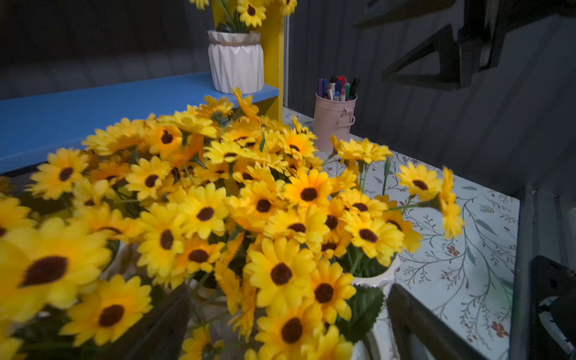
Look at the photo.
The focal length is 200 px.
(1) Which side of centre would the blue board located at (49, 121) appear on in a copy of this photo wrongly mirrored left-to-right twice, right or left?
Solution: left
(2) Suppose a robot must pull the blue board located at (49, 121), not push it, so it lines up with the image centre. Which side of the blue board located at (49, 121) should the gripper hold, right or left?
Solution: right
